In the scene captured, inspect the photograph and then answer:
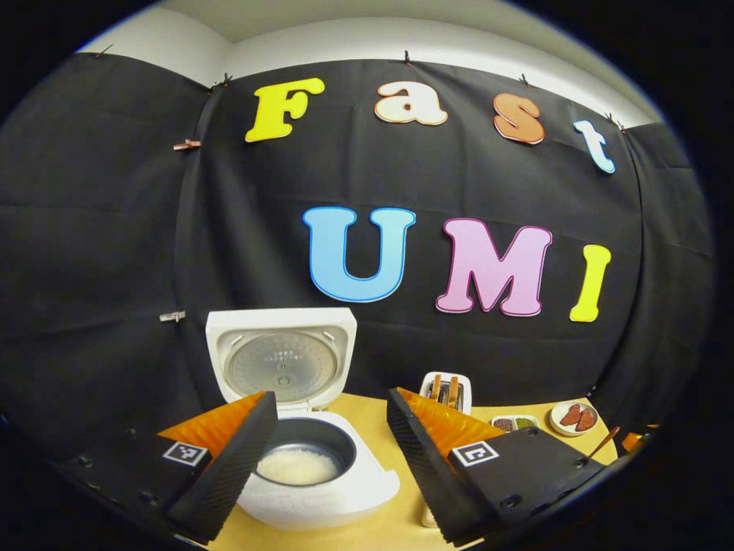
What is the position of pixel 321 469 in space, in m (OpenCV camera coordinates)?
(-0.069, 0.441, 0.365)

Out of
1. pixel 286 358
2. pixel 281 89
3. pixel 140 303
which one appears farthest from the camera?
pixel 281 89

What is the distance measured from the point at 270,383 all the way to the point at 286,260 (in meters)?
0.482

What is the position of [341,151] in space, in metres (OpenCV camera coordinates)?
(-0.066, -0.446, 0.719)

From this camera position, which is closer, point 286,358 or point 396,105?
point 286,358

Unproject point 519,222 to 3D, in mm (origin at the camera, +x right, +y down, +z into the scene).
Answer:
(474, -180, 666)

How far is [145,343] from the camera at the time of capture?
591 millimetres

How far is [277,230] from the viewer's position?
0.772 m

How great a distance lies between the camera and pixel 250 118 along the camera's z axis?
73.2 cm

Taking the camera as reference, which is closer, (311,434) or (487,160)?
(311,434)

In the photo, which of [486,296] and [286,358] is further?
[486,296]

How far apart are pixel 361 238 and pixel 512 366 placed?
2.269 feet

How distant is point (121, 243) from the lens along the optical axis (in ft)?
1.674

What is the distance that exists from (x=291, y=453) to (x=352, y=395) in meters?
0.366

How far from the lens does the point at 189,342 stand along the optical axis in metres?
0.762

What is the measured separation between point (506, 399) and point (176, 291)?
1.283 metres

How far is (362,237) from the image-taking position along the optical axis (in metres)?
0.740

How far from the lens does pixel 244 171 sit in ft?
2.490

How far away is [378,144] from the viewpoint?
70.3 cm

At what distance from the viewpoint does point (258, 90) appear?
0.717m

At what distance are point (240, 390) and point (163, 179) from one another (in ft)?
2.784

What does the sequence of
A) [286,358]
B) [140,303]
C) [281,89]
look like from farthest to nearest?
[281,89], [140,303], [286,358]

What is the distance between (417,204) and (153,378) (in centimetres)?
111.2
